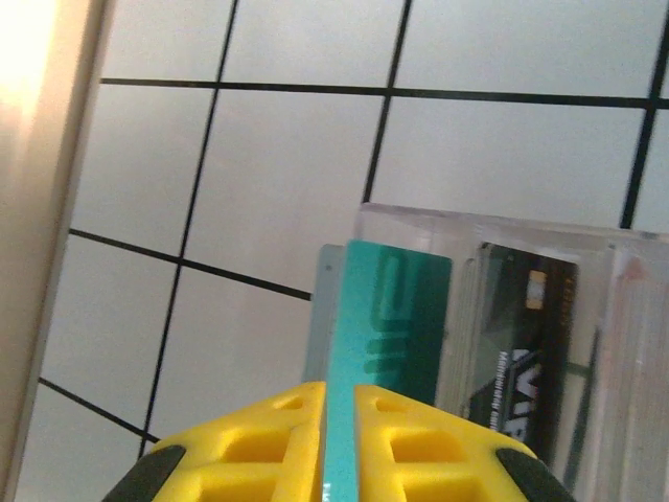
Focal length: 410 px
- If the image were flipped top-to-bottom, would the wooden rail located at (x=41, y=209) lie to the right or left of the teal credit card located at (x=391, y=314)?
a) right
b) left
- b
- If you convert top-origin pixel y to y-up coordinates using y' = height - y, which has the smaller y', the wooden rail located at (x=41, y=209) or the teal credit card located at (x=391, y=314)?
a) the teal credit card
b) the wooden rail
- a
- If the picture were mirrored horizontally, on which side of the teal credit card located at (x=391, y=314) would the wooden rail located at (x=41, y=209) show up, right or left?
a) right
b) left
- a
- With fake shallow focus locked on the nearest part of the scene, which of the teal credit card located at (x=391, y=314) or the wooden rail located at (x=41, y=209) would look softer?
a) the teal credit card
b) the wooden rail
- b
